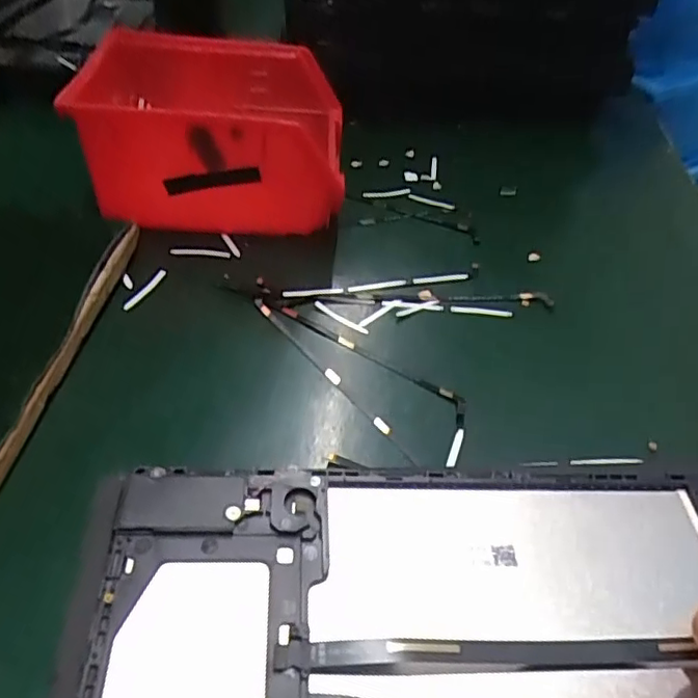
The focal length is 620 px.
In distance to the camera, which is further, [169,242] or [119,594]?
[169,242]

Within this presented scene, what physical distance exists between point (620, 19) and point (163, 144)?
37.8 cm

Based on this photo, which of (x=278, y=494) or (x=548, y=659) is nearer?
(x=548, y=659)

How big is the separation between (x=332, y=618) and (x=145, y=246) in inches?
9.30

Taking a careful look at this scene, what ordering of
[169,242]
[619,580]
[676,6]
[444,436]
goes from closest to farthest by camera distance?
[619,580] → [444,436] → [169,242] → [676,6]

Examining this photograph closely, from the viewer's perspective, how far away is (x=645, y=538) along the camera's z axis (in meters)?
0.21

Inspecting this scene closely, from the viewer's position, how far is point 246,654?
0.571ft

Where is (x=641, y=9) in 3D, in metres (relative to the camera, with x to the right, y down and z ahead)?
(0.225, -0.261, 0.477)

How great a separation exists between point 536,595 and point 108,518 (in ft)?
0.45

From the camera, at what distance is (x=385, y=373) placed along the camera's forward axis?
288mm

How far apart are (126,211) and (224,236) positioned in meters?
0.05

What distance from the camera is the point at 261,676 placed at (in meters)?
0.17

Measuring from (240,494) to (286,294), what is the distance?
0.456ft

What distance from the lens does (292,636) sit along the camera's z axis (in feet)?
0.57

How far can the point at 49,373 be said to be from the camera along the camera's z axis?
0.26 m

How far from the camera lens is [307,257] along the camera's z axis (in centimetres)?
35.8

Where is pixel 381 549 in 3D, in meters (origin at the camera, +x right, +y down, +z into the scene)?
(0.011, 0.065, 0.202)

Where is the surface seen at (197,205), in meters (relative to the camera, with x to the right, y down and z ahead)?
(-0.083, -0.079, 0.342)

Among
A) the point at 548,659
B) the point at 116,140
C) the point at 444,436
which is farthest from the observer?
the point at 116,140

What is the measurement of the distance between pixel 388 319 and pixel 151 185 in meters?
0.15

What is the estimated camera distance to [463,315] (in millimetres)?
326

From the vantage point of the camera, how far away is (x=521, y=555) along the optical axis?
202 mm

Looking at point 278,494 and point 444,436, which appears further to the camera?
point 444,436
